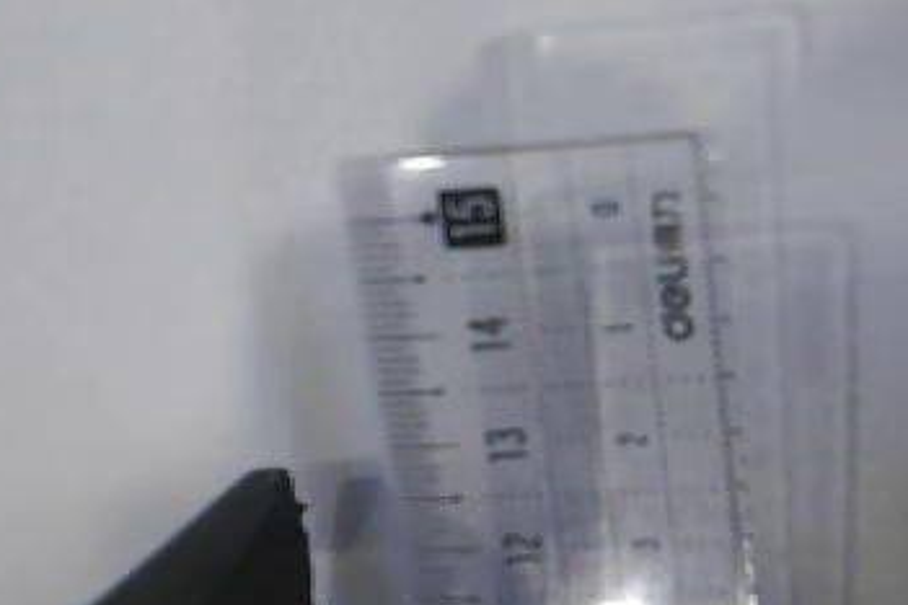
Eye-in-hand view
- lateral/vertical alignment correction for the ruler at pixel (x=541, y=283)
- left: 0.6 centimetres and up: 2.9 centimetres
